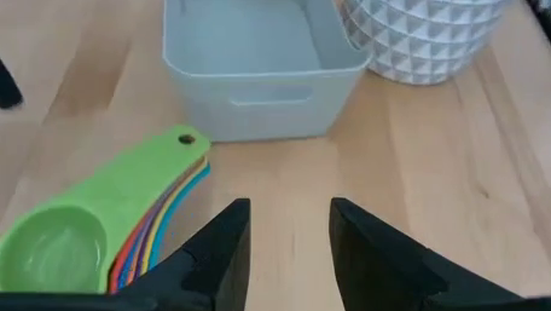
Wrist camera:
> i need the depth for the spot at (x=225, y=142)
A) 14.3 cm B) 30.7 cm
B)
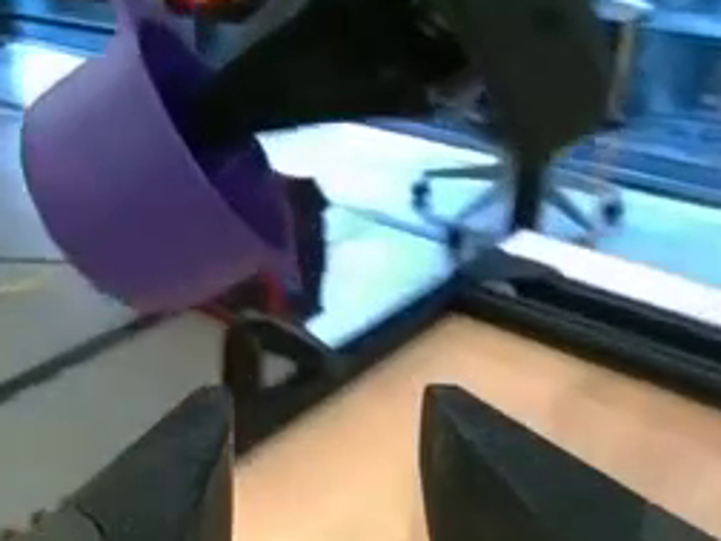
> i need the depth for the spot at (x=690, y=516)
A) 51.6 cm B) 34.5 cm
A)
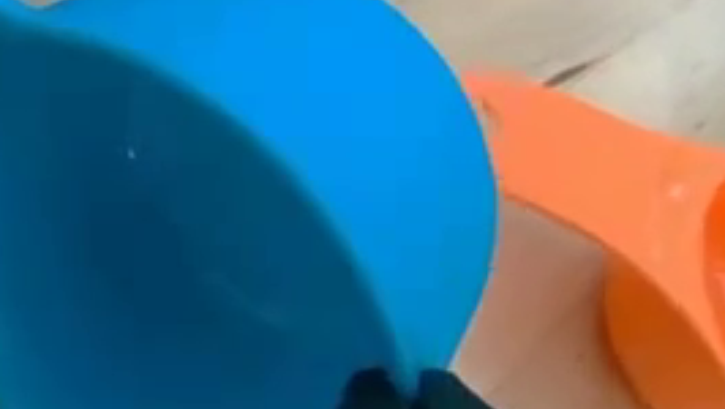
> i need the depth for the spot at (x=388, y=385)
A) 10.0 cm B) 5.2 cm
A)
